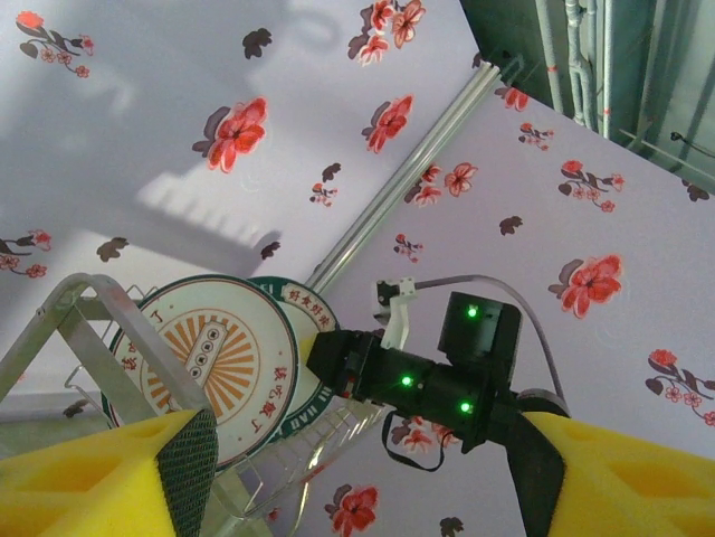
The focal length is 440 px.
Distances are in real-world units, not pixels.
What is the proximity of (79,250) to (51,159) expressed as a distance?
0.130 m

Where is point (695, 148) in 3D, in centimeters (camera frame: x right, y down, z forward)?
(309.4, -109.7, 398.0)

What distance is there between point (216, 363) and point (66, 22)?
350 mm

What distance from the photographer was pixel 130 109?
494 mm

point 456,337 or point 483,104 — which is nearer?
point 456,337

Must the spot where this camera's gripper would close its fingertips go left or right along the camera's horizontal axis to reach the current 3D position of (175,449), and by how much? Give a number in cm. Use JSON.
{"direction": "left", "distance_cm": 3.3}

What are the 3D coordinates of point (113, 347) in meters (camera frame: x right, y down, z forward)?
(-0.228, 0.074, 0.407)

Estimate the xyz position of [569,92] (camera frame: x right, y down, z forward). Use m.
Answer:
(1.691, -1.403, 3.479)

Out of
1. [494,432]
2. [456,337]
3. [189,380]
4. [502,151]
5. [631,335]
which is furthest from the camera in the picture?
[502,151]

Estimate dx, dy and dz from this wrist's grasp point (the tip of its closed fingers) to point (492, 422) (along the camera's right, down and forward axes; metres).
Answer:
(0.115, 0.103, 0.281)

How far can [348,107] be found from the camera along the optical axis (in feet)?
2.303

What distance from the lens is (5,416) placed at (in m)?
0.639

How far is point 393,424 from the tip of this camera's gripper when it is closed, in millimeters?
765

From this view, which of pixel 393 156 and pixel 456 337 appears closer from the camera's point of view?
pixel 456 337

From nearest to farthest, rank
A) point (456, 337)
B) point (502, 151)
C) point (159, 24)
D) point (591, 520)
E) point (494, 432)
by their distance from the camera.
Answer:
point (591, 520) < point (494, 432) < point (456, 337) < point (159, 24) < point (502, 151)

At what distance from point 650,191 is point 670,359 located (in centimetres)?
26.6

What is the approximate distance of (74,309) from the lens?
15.17 inches

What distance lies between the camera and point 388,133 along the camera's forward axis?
801mm

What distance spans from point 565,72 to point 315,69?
337.5 cm

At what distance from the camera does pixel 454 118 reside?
85.8cm

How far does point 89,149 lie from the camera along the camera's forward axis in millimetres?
494

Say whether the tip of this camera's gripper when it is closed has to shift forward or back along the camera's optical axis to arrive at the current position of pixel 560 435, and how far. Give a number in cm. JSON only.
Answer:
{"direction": "back", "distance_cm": 1.8}

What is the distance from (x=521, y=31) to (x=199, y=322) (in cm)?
372.2

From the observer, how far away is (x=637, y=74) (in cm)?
365.1

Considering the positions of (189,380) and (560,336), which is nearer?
(189,380)

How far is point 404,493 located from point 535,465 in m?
0.786

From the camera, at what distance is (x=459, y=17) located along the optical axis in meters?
0.731
